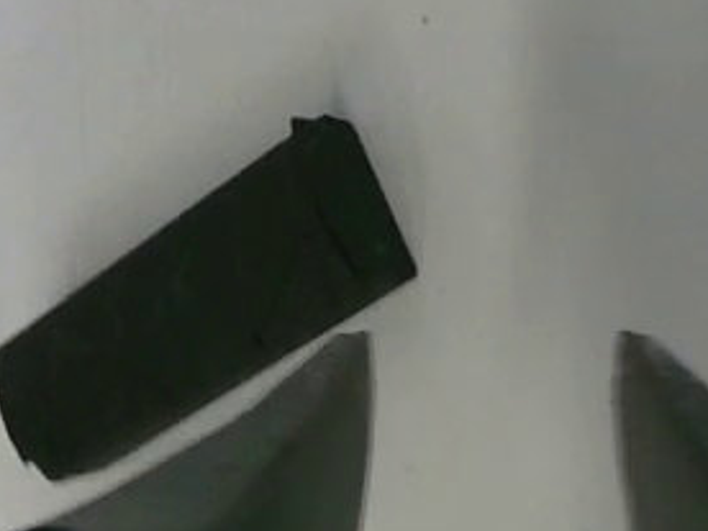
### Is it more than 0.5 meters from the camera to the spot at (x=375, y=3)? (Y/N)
N.

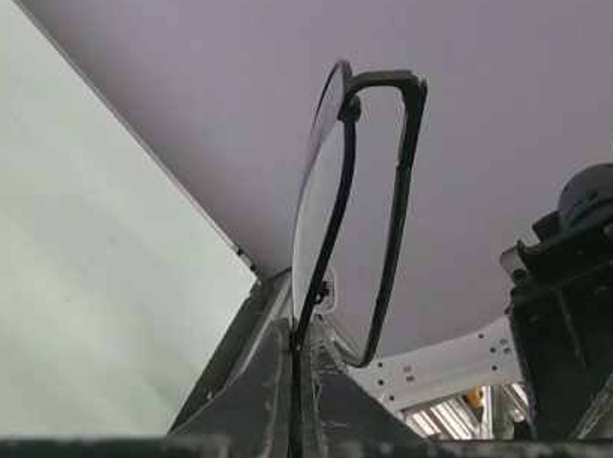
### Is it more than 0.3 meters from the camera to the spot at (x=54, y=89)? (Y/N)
Y.

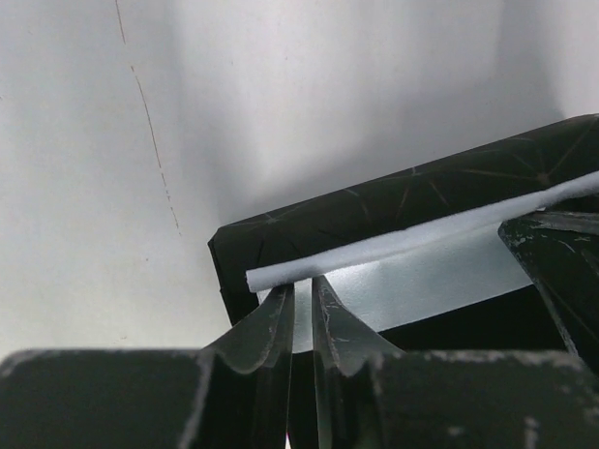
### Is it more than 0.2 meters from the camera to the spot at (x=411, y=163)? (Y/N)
N.

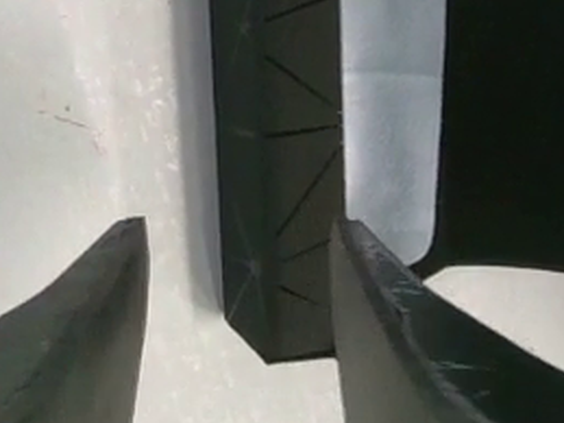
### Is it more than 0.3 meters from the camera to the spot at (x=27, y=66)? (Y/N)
N.

